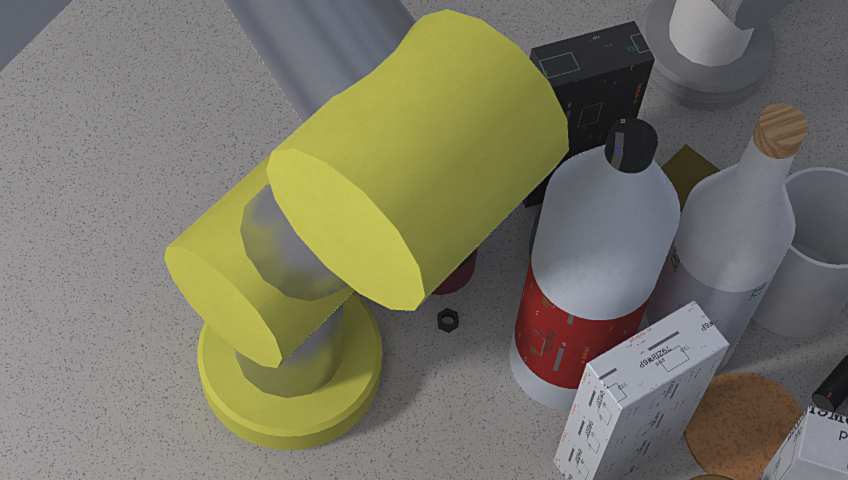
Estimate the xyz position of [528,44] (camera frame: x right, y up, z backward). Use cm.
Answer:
(9.2, 17.2, -130.9)

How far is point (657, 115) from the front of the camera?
1278 millimetres

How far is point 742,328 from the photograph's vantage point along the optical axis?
1095mm

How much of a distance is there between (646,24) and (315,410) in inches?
17.94

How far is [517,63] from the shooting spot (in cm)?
73.2

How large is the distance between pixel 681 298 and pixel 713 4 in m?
0.27

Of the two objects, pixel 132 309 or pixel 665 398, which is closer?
pixel 665 398

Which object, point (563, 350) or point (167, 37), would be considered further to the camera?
point (167, 37)

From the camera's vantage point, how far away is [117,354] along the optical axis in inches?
44.98

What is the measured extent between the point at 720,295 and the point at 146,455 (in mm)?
436

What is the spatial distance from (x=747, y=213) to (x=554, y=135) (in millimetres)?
267

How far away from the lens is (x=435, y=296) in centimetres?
118.1

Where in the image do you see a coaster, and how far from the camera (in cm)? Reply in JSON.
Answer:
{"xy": [740, 425], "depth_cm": 113.4}

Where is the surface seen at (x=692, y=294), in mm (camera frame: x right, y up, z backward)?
(189, -38, -1045)

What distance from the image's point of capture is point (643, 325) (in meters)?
1.15

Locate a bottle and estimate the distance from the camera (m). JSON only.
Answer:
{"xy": [592, 261], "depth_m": 0.937}

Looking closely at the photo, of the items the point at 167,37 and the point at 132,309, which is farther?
the point at 167,37

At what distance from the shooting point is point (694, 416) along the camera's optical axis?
113.6 cm

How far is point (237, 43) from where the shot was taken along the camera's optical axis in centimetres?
129.4
